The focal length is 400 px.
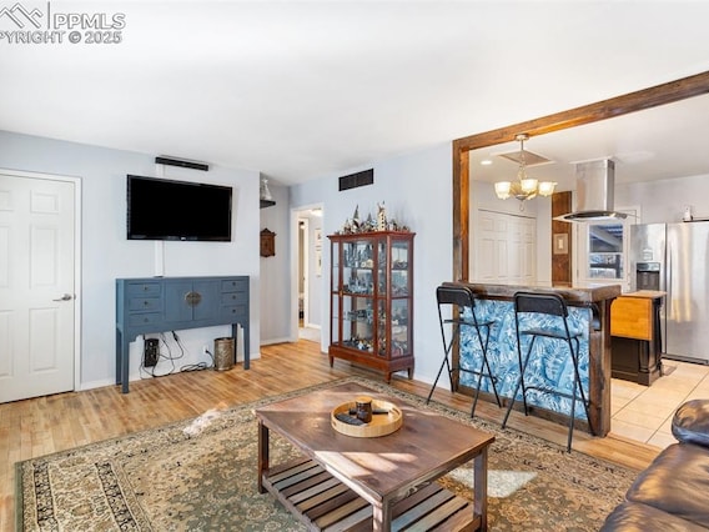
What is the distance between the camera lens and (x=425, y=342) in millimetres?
4214

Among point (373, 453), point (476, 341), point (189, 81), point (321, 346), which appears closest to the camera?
point (373, 453)

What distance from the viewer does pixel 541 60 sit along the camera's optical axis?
2289 millimetres

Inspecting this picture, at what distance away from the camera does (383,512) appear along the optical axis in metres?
1.44

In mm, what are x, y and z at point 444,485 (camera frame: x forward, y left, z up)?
(2254, -518, -1250)

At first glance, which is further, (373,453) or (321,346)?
(321,346)

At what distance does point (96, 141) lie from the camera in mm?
3957

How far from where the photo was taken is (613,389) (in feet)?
12.6

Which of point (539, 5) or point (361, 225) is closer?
point (539, 5)

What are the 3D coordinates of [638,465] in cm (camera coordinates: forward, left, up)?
(243, -178, -125)

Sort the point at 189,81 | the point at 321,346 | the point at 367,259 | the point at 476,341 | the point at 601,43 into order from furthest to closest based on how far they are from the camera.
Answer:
the point at 321,346, the point at 367,259, the point at 476,341, the point at 189,81, the point at 601,43

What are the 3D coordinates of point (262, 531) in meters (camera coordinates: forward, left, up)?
(1.90, 0.43, -1.25)

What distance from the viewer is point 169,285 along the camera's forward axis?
13.6 ft

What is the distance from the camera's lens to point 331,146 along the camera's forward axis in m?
4.08

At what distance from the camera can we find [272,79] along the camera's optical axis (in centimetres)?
258

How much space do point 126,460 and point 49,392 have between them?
1.96m

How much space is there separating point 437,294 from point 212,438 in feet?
7.06

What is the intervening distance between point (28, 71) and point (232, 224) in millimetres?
2619

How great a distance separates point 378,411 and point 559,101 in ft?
8.29

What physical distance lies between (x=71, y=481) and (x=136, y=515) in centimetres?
62

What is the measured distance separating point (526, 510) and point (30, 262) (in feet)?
14.5

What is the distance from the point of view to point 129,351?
408cm

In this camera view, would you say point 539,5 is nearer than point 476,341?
Yes
